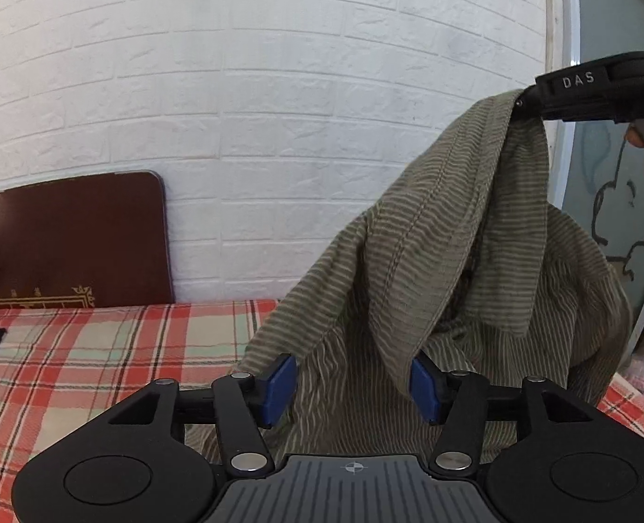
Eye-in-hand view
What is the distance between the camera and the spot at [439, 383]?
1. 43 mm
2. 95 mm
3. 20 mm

2

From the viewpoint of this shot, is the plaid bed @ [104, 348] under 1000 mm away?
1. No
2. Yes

2

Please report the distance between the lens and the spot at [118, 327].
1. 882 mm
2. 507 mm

2

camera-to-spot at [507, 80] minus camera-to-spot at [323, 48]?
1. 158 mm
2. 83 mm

2

